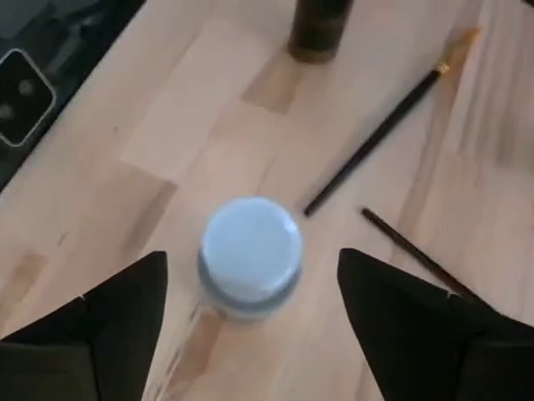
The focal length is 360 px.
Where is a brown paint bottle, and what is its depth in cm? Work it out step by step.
Pixel: (318, 38)
Endpoints: (293, 23), (341, 34)
Span in the image = √((341 - 293)² + (34 - 23)²) = 49 px
Real span ≈ 3.1 cm
Distance = focal length × real span / span in the image = 360 × 3.1 / 49 = 22.8 cm
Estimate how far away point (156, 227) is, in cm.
20.1
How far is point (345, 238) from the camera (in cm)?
19.6
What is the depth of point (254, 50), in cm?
24.7
